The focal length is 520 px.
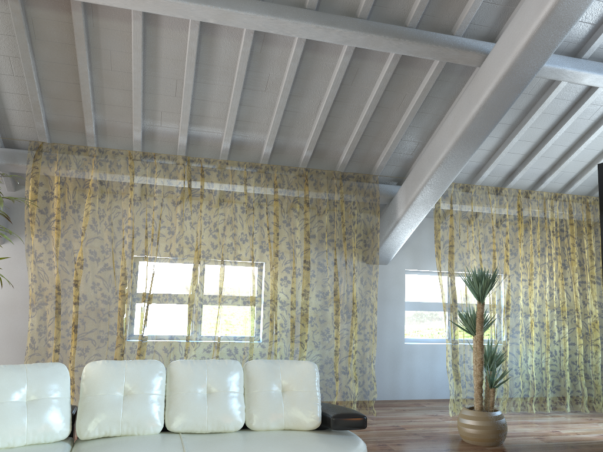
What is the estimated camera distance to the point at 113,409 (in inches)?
116

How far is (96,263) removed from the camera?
1070 centimetres

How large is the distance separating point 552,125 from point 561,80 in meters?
0.98

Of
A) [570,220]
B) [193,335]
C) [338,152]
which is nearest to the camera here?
[338,152]

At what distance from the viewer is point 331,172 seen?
1148cm

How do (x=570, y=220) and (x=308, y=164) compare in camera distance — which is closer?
(x=308, y=164)

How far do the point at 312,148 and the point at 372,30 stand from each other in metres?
1.56

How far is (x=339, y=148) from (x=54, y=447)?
12.5 ft

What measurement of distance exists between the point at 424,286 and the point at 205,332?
5342mm

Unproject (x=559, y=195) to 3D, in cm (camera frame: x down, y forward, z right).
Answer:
(-74, 1257, 620)

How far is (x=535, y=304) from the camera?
12.2 meters

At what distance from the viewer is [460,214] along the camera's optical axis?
11730 mm

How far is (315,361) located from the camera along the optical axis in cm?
1066

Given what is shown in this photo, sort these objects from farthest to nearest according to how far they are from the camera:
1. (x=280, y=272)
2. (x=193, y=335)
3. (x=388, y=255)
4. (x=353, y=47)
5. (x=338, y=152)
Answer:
(x=280, y=272) > (x=193, y=335) > (x=388, y=255) > (x=338, y=152) > (x=353, y=47)

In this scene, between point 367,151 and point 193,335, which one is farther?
point 193,335

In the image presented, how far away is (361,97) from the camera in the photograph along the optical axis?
494 centimetres

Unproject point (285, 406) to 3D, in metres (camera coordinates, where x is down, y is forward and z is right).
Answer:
(1.12, 3.25, -0.10)

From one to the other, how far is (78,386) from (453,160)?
849 cm

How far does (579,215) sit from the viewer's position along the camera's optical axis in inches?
505

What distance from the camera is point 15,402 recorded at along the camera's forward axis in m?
2.80

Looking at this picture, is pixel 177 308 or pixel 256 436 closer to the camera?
pixel 256 436

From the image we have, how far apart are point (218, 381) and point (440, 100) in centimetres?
340

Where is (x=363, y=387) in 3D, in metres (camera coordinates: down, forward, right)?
(3.37, 10.87, 1.28)
